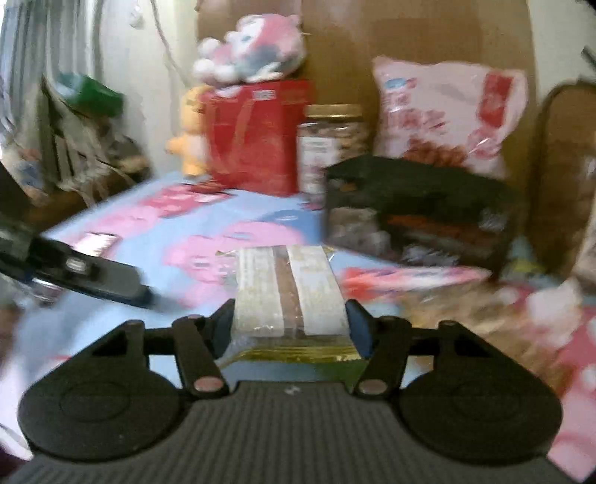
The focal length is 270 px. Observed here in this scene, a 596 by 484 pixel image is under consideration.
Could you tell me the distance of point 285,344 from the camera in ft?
0.383

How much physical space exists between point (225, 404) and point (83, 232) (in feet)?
1.640

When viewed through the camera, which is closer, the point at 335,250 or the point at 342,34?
the point at 335,250

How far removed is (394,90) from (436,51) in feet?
0.341

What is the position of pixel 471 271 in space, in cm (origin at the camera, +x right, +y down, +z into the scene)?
(15.4, 2.8, 19.9)

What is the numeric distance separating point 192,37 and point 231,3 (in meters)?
0.192

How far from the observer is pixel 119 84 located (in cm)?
69.2

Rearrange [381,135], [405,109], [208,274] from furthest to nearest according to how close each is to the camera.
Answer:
[381,135] → [405,109] → [208,274]

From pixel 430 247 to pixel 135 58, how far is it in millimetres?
854

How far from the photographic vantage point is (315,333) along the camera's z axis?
113 mm

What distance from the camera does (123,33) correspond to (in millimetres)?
570

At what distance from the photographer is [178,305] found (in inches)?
8.94

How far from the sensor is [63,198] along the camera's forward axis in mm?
595

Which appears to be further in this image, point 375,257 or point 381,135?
point 381,135

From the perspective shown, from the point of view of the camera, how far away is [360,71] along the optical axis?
0.397 meters

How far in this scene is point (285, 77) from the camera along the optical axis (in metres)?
0.435

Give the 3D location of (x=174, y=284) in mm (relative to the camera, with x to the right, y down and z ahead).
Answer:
(-114, 45, 255)
